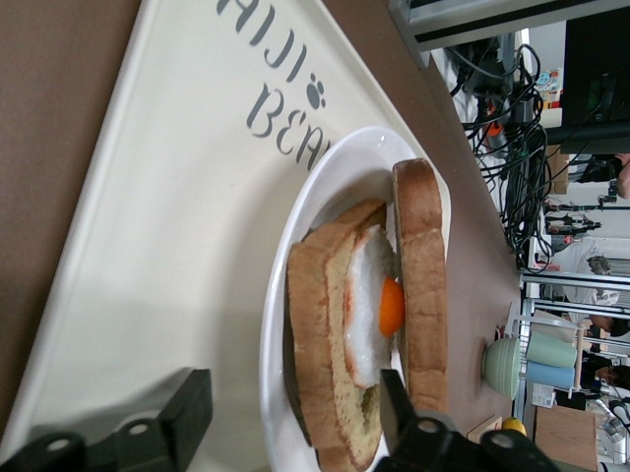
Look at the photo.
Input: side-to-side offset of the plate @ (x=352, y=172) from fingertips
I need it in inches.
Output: From here, 1 inch right.
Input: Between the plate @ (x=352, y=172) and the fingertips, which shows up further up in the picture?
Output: The plate @ (x=352, y=172) is further up in the picture.
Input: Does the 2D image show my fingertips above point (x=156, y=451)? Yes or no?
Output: Yes.
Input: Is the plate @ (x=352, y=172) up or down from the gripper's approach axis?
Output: The gripper should go up.
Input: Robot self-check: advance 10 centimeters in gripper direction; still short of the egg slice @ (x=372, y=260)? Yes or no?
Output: No.
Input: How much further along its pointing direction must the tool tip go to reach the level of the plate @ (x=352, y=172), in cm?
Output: 6 centimeters more.
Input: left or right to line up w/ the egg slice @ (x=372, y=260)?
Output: My answer: right.
